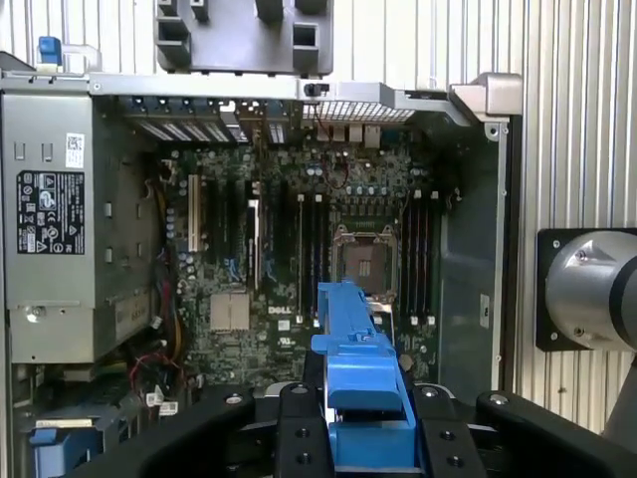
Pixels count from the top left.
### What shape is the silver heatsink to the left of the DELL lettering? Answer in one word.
Square

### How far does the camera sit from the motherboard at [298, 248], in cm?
46.7

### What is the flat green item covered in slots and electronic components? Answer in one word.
Motherboard

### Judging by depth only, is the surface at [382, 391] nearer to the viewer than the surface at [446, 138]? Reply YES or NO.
YES

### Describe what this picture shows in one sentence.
A black robotic gripper with a blue piece at its center is positioned over an open Dell computer case, with a metal power supply on the left and a ridged, light-colored surface beneath.

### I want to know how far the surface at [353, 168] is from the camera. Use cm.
46.7

